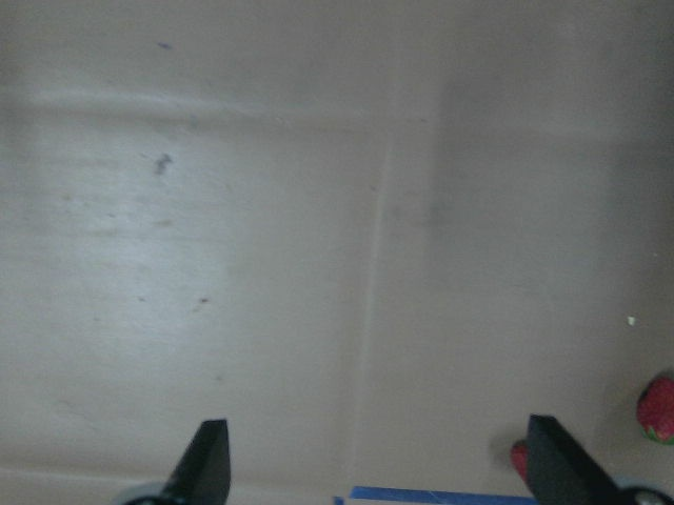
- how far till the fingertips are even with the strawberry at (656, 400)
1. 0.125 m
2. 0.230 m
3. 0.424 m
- 1.
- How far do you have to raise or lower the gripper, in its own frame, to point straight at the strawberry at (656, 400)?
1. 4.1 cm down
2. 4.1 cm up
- 1.
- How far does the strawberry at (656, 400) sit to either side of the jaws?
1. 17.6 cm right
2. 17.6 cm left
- 1.
